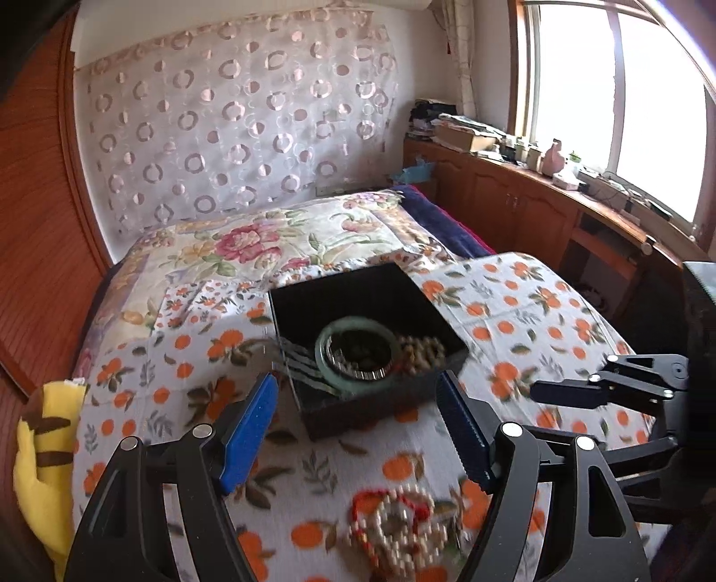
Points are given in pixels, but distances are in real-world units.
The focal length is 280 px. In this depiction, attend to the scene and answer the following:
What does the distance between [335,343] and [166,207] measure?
2.01 metres

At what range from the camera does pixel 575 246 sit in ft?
3.40

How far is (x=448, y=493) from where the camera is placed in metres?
0.15

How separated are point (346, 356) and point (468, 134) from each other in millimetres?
1704

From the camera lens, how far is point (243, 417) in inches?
3.25

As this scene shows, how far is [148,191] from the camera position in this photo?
55.07 inches

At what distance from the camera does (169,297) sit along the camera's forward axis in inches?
28.30

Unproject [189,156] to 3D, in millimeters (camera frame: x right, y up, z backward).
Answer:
(-1138, 1000, -1408)

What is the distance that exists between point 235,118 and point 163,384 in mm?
1866

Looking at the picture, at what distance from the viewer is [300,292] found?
0.25m

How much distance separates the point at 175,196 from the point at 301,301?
6.333 feet

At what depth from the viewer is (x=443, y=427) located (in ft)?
0.65

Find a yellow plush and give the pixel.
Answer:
(45, 457)

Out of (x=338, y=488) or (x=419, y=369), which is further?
(x=419, y=369)

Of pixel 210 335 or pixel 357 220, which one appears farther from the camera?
pixel 357 220

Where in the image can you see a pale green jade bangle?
(358, 356)

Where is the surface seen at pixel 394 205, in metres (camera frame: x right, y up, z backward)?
(0.174, 0.475, -1.250)

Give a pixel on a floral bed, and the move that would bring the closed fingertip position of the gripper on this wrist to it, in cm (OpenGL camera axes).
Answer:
(269, 242), offset (-33.3, 26.9, -85.3)

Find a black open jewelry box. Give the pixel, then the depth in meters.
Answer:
(313, 298), 0.254 meters

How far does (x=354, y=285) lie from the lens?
263 millimetres
